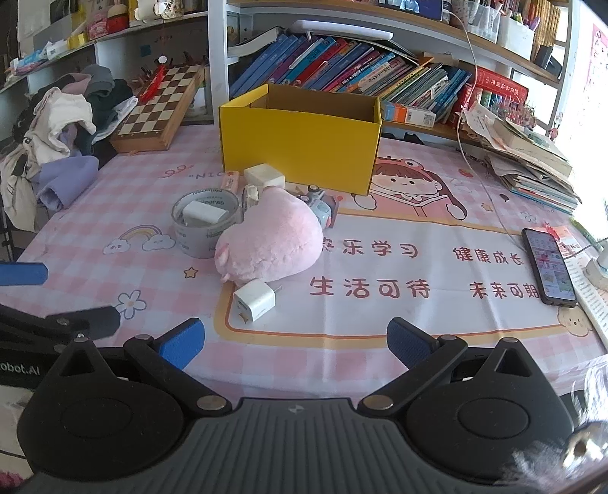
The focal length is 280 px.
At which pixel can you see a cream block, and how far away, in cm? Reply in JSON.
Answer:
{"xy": [263, 175], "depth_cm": 39.0}

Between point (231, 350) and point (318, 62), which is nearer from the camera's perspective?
point (231, 350)

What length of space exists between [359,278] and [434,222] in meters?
0.176

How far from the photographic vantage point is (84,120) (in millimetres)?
409

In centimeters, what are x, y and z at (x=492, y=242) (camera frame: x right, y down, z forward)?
(30.5, -1.6, 35.7)

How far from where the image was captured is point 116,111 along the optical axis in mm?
521

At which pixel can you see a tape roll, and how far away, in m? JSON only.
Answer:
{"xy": [207, 224], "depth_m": 0.300}

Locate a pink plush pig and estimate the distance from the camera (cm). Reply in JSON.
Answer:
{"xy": [271, 239], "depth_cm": 24.4}

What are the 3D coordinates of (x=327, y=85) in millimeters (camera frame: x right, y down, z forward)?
(86, -425, 629)

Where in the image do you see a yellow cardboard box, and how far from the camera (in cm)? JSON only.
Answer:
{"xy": [300, 146], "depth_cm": 38.3}

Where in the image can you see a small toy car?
(321,207)

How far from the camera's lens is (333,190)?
1.386ft

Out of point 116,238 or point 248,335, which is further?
point 116,238

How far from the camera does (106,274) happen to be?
0.929 ft

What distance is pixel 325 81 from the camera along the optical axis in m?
0.622

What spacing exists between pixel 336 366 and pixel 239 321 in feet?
0.315

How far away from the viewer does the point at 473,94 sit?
58.2 cm

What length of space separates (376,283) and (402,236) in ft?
0.317

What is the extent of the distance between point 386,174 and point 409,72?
0.357 meters

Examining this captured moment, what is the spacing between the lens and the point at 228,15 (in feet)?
1.818

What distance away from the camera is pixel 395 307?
272 millimetres

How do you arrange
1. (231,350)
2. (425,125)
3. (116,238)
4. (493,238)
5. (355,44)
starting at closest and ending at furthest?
(231,350) < (116,238) < (493,238) < (355,44) < (425,125)

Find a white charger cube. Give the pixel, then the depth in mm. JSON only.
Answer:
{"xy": [255, 301], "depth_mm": 242}
